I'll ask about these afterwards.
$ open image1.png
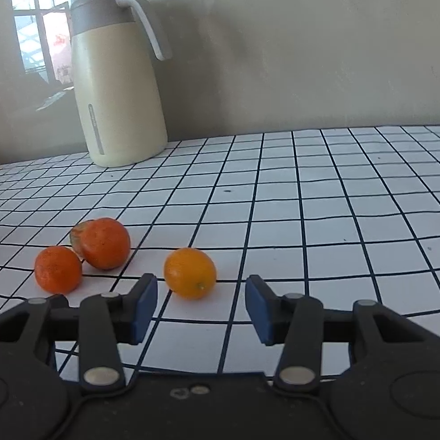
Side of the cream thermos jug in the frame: left.
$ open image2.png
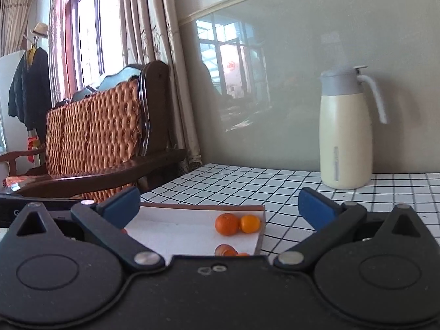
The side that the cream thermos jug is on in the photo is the right.
